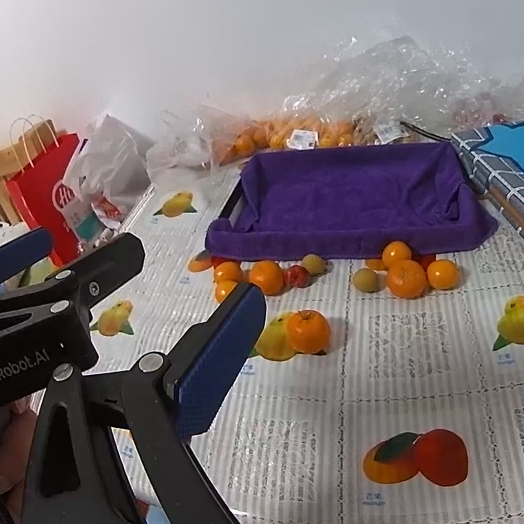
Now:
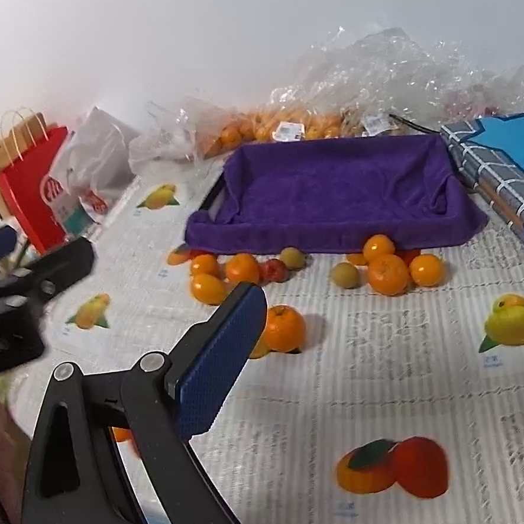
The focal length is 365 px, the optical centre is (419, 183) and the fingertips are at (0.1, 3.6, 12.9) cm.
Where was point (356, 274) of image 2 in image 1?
[375, 278]
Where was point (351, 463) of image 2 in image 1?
[377, 455]
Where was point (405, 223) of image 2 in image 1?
[420, 230]
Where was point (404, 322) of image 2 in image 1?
[423, 323]
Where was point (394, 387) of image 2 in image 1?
[415, 384]
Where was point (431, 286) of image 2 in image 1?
[447, 289]
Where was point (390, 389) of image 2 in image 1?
[412, 386]
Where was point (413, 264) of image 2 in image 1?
[429, 269]
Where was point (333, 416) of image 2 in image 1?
[359, 412]
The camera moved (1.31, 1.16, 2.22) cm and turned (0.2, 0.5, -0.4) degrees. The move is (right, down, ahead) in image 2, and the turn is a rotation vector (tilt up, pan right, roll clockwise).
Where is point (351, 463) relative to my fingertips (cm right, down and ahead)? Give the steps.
Match in image 1: (377, 455)
Lens distortion: too large to triangulate
Estimated depth ≈ 20.8 cm
Right of the camera ≈ -5.0 cm
Down from the camera ≈ 20.7 cm
From the fingertips = (right, down, depth) - fingertips = (-5.0, 20.7, 20.8) - (0.1, 3.6, 12.9) = (-5.1, 17.1, 7.9) cm
Between the fingers? no
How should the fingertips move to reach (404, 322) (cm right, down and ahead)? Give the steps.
Match in image 1: (423, 323)
Lens distortion: small
Without the rotation = (423, 323) rotated by (-0.2, -0.5, 0.4) degrees = (419, 324)
Disparity in x = 419 - 404 = 15 px
Pixels from centre = 419 - 419 = 0 px
Depth = (focal length · move right - pixels from centre · move ahead) / disparity = (365 · 1.31 - 0 · 2.22) / 15 = (478.15 - 0) / 15 = 478.15 / 15 = 31.9 cm
Right of the camera ≈ -1.3 cm
Down from the camera ≈ 12.8 cm
From the fingertips = (right, down, depth) - fingertips = (-1.3, 12.8, 31.9) - (0.1, 3.6, 12.9) = (-1.4, 9.2, 19.0) cm
Between the fingers? no
